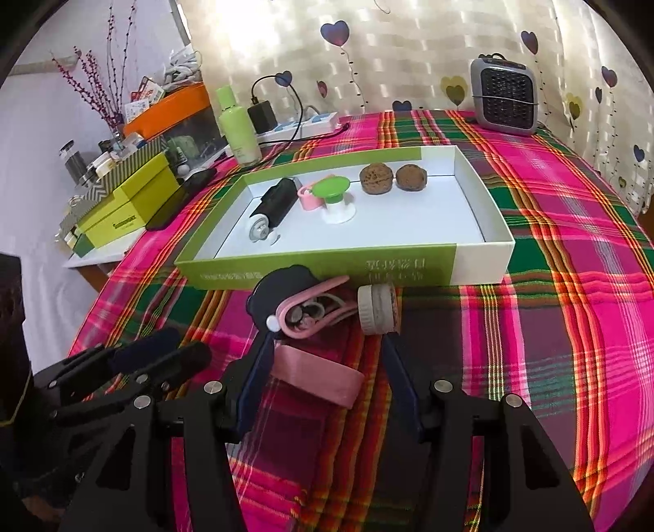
Find the depth of the point at (234,355). In cm, please. Return JSON.
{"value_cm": 15.2}
The point at (497,372) or the point at (153,401), which one's closer? Return JSON.
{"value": "point at (153,401)"}
Could you estimate how far the point at (166,130) is from the camera? In cm, please. Return JSON.
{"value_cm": 44.4}
What is the distance between the camera and the point at (289,171)? In cm, please. Return JSON.
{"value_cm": 25.7}
how far away is the point at (131,233) from the camera in this shot
In cm, please. Return JSON.
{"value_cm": 39.4}
